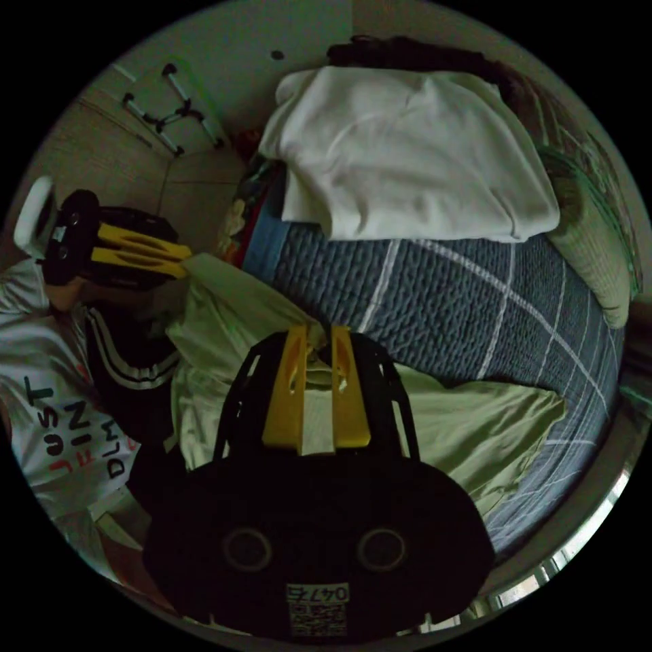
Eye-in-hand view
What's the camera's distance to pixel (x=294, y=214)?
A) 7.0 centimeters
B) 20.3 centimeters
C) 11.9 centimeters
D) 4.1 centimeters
B)

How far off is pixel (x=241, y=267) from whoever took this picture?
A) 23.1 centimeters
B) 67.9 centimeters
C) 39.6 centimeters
A)

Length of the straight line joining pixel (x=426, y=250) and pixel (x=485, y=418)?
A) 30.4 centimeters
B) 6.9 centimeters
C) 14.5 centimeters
A)

